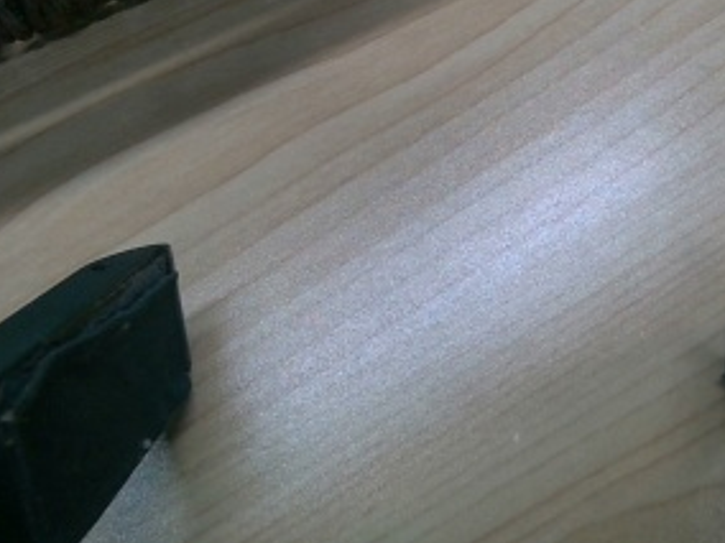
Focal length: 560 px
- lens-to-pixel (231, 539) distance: 9 centimeters.
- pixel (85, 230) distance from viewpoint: 11 centimeters.
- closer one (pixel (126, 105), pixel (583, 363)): Pixel (583, 363).
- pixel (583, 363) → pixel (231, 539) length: 6 centimeters.
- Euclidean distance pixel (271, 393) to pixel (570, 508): 5 centimeters.
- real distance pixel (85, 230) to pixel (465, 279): 7 centimeters.
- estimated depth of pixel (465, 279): 10 centimeters.
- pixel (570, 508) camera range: 8 centimeters.
